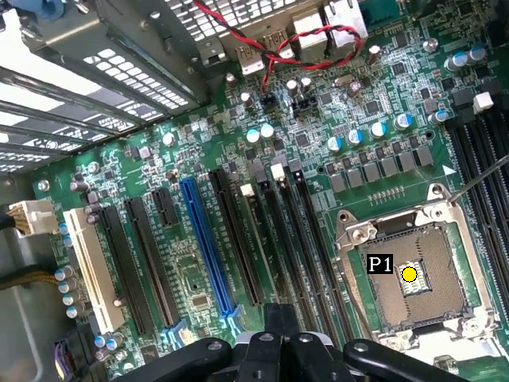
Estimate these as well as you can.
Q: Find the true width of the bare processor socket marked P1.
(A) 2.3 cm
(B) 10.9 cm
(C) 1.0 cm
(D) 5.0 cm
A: D
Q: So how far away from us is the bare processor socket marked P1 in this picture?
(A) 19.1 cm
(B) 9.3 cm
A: A
